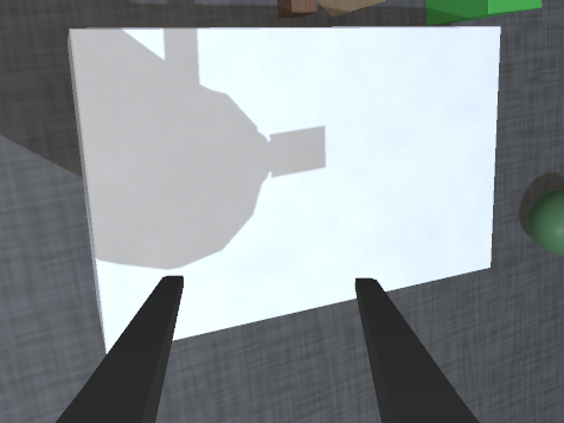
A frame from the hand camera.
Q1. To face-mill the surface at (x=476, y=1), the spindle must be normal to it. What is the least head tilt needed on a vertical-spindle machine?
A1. 90°.

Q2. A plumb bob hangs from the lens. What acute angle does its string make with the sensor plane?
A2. 62°.

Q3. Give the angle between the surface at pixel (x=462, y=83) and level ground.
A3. 0°.

